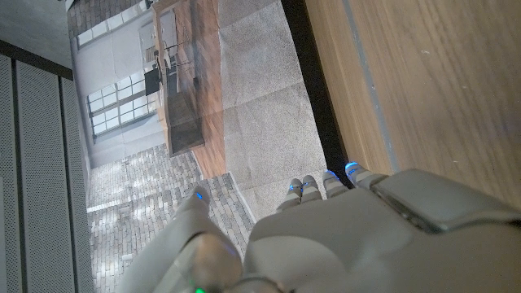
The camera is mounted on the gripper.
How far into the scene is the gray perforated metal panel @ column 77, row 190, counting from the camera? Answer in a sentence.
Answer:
By my estimate, the gray perforated metal panel @ column 77, row 190 is 111.0 cm from the camera.
